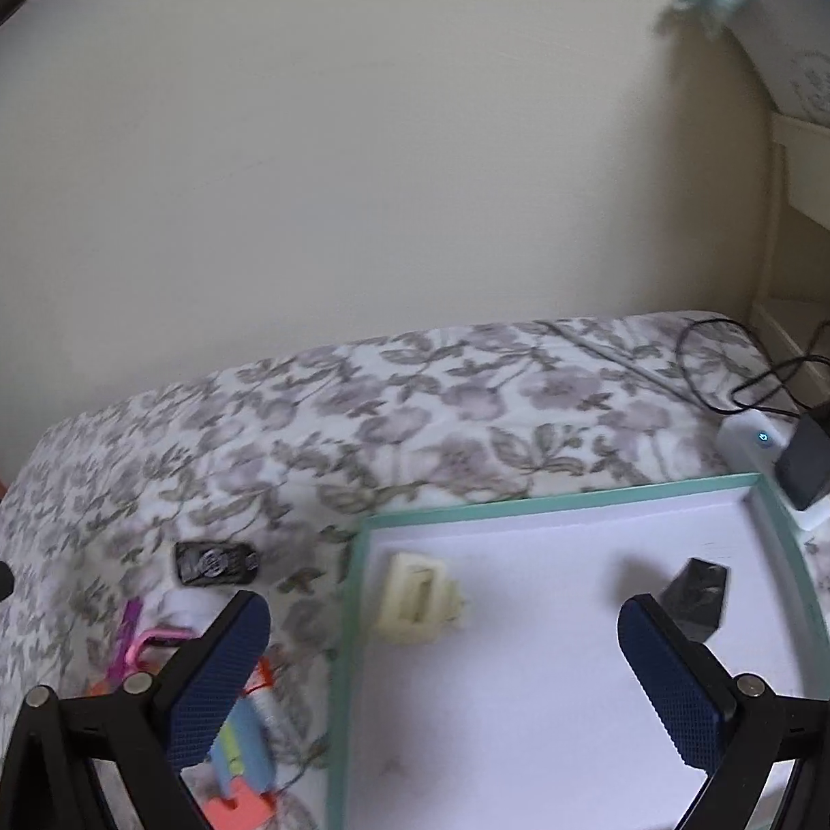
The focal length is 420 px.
Sliding the cream block near 415,593 over to the white charger would move it in the image in this vertical direction: up.
In the photo, the teal-rimmed tray near 786,540 appears, relative to the small dark toy car, more to the right.
direction to move the cream block near 415,593 to reach the small dark toy car, left or right: left
